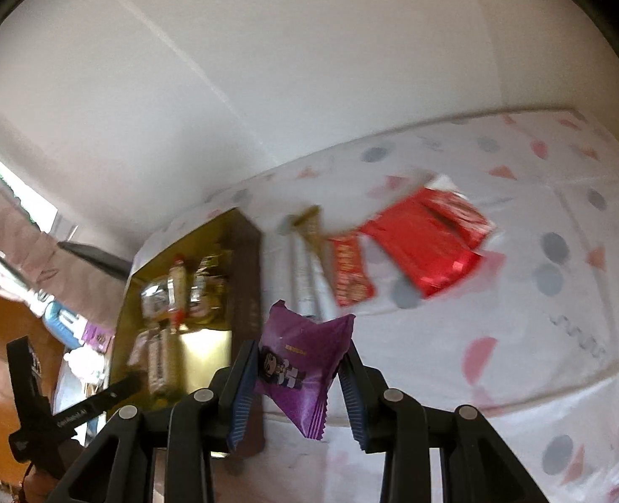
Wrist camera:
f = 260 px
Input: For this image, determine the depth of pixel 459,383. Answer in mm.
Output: It's 142 mm away.
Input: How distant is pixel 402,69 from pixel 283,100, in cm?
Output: Around 17.0 cm.
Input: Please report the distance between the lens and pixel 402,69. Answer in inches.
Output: Approximately 10.2 in.
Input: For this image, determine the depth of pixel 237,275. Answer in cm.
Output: I'd say 24.1 cm.
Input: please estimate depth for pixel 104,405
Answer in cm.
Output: 13.5 cm.
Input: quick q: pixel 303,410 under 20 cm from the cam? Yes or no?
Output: yes
